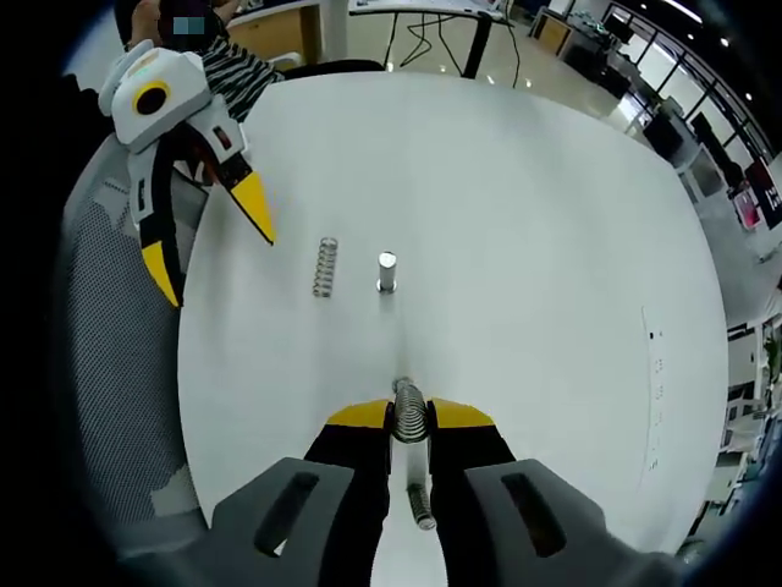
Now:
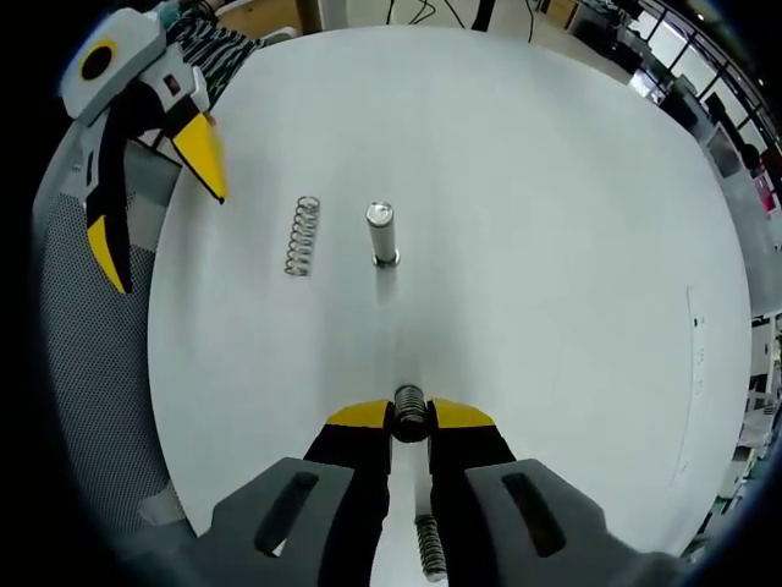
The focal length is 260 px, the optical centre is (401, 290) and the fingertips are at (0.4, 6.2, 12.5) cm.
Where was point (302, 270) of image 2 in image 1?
[325, 293]
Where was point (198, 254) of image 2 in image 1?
[230, 274]
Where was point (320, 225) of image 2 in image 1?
[338, 258]
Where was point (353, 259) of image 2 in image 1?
[362, 285]
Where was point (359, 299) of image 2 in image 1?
[366, 317]
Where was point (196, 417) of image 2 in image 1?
[222, 411]
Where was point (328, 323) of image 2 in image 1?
[344, 333]
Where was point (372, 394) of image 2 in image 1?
[372, 395]
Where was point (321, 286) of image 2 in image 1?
[338, 306]
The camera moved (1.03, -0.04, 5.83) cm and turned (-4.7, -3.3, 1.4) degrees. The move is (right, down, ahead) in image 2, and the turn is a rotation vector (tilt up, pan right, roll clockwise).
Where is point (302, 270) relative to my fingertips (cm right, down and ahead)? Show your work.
Match in image 1: (325, 293)
Lens distortion: small
With the camera's turn undone = (325, 293) rotated by (4.7, 3.3, -1.4) degrees = (341, 273)
Disparity in x = 341 − 302 = 39 px
Pixels from centre = 341 − 401 = -60 px
Depth = (focal length × move right − pixels from centre × move ahead) ÷ disparity = (260 × 1.03 − (-60) × 5.83) ÷ 39 = (267.8 − (-349.8)) ÷ 39 = 617.6 ÷ 39 = 15.8 cm
Right of the camera ≈ -6.3 cm
Down from the camera ≈ -1.3 cm
Offset = (right, down, depth) − fingertips = (-6.3, -1.3, 15.8) − (0.4, 6.2, 12.5) = (-6.7, -7.5, 3.3) cm
Is that point where the fingertips would close? no
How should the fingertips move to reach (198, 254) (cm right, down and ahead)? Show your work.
Match in image 1: (230, 274)
Lens distortion: too large to triangulate
Depth by eye ≈ 15.9 cm
Right of the camera ≈ -16.1 cm
Down from the camera ≈ -2.8 cm
Offset = (right, down, depth) − fingertips = (-16.1, -2.8, 15.9) − (0.4, 6.2, 12.5) = (-16.5, -9.0, 3.4) cm
Is that point where the fingertips would close? no
